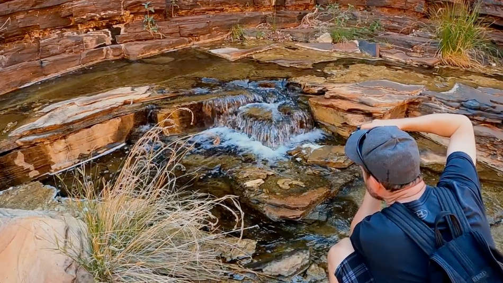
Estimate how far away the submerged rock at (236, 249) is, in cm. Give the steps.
Endpoints: (219, 250), (256, 247)
Physical size ≈ 22.4 cm
Size in pixels = √((256 - 219)² + (250 - 247)²) = 37 px
Focal length ≈ 430 px
Distance = focal length × physical size / size in pixels = 430 × 22.4 / 37 = 260.3 cm
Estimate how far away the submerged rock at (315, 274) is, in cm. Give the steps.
Endpoints: (306, 273), (326, 273)
Physical size ≈ 11.8 cm
Size in pixels = 326 - 306 = 20 px
Distance = focal length × physical size / size in pixels = 430 × 11.8 / 20 = 253.7 cm
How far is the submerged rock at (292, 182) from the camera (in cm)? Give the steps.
Endpoints: (278, 186), (304, 182)
Physical size ≈ 20.5 cm
Size in pixels = √((304 - 278)² + (186 - 182)²) = 26 px
Distance = focal length × physical size / size in pixels = 430 × 20.5 / 26 = 339.0 cm
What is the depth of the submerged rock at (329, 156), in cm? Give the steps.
Endpoints: (306, 162), (352, 162)
Physical size ≈ 40.3 cm
Size in pixels = 352 - 306 = 46 px
Distance = focal length × physical size / size in pixels = 430 × 40.3 / 46 = 376.7 cm
